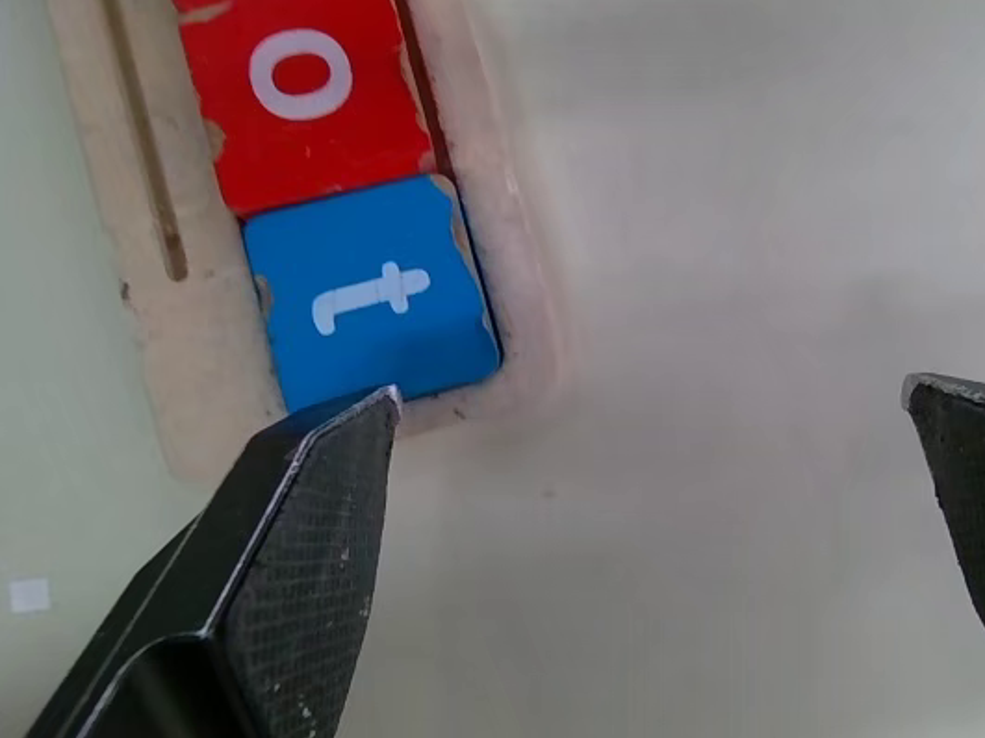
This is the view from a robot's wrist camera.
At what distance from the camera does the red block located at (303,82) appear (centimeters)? 10.3 centimeters
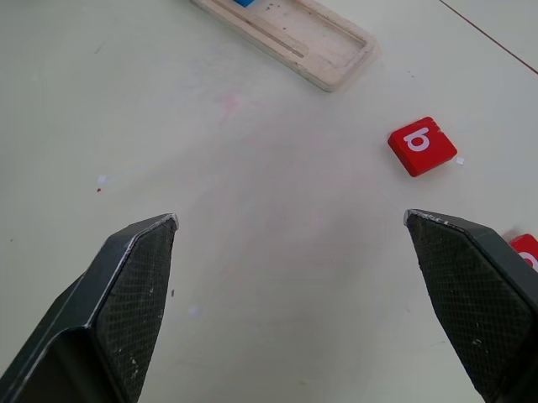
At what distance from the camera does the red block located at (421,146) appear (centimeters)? 19.6 centimeters
